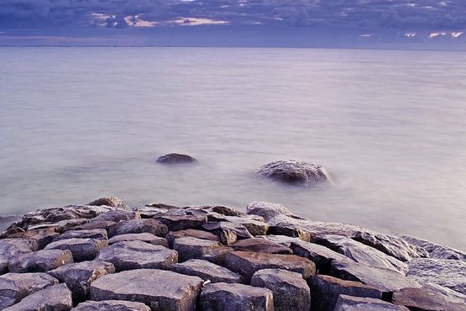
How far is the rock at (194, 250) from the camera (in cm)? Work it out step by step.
Edge pixels: (173, 249), (218, 244)
Actual size ≈ 29.9 cm
Apparent size = √((218 - 173)² + (249 - 244)²) = 45 px
Focal length ≈ 520 px
Distance = focal length · actual size / apparent size = 520 · 29.9 / 45 = 345.5 cm
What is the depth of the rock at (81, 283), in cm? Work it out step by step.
Edge pixels: (73, 300), (113, 264)
Actual size ≈ 31.1 cm
Apparent size = √((113 - 73)² + (300 - 264)²) = 54 px
Distance = focal length · actual size / apparent size = 520 · 31.1 / 54 = 299.5 cm
